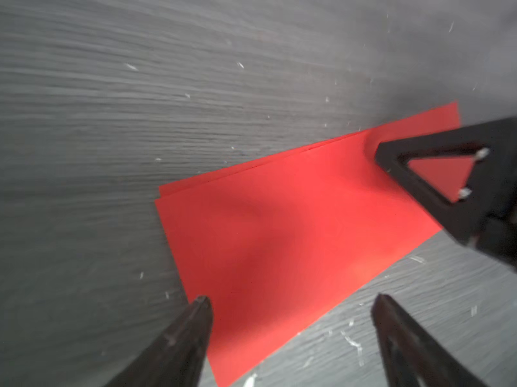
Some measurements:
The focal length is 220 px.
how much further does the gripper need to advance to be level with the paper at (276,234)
About 5.1 cm

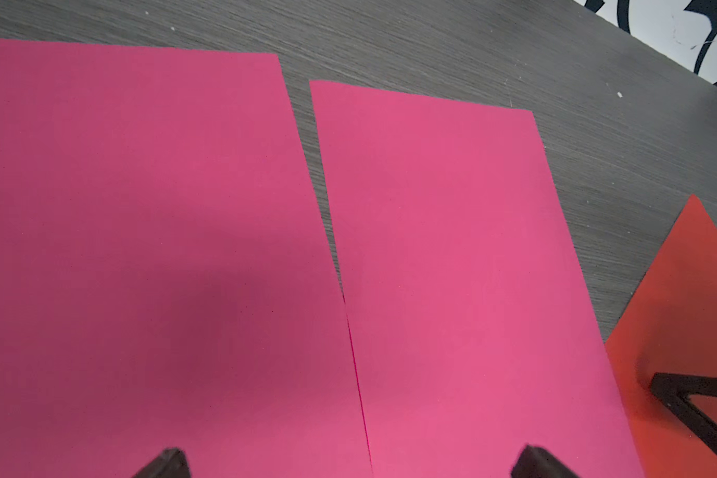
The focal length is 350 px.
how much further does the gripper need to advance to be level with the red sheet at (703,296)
About 23.8 cm

